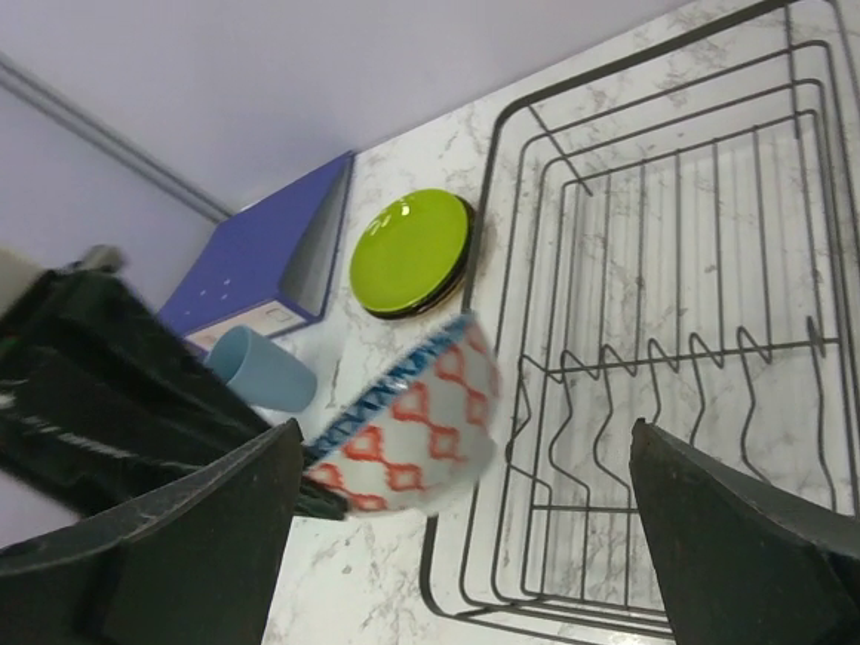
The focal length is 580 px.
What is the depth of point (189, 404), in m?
0.211
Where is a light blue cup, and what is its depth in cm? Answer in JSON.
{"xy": [264, 371], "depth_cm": 60.7}
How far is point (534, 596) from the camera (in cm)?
42.4
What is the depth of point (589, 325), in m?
0.493
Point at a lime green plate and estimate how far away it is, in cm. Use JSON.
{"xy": [407, 255], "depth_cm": 63.1}
